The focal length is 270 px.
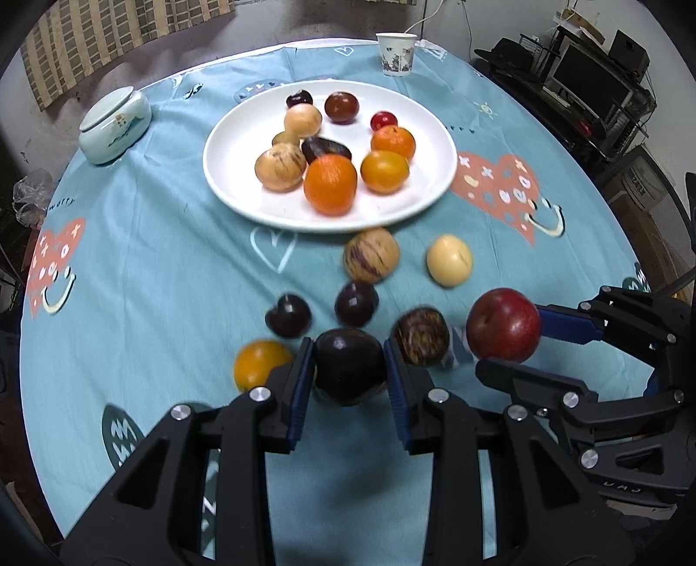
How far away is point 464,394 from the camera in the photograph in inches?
6.65

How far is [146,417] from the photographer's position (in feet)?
0.452

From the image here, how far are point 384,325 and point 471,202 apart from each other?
6.28 inches

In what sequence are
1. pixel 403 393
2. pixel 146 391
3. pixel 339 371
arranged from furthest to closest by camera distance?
1. pixel 146 391
2. pixel 339 371
3. pixel 403 393

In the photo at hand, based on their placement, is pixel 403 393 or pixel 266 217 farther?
pixel 266 217

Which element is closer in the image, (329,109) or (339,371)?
(339,371)

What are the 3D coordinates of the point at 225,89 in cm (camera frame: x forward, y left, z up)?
(32.8, 20.2, 30.7)

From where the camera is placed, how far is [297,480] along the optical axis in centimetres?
13.6

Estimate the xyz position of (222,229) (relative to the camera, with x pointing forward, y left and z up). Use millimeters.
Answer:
(207, 107, 40)

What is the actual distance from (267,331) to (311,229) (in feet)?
0.257

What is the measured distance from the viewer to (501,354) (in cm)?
10.3

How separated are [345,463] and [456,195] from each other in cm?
25.4

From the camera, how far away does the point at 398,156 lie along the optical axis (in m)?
0.209

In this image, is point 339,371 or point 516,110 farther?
point 516,110

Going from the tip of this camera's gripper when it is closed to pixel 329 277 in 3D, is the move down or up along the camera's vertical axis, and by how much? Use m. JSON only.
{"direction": "up", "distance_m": 0.034}

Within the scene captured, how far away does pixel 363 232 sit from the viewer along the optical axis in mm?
189

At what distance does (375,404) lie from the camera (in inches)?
6.44

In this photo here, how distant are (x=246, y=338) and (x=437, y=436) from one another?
0.490ft

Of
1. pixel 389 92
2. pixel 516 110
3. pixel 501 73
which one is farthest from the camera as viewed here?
pixel 501 73

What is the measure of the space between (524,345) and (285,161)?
0.682 ft

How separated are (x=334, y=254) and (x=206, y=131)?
0.252 m

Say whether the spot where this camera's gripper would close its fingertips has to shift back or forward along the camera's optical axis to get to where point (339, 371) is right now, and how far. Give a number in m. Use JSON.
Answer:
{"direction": "back", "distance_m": 0.027}

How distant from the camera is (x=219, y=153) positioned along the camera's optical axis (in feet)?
0.742

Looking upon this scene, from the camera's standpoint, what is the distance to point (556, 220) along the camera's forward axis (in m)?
0.250

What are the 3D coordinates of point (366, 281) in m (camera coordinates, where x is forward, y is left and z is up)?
(0.183, -0.012, -0.003)

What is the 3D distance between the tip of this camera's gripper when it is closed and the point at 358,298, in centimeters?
4.9

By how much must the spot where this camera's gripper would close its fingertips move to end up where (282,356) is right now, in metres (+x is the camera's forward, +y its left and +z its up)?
(0.019, 0.038, -0.012)
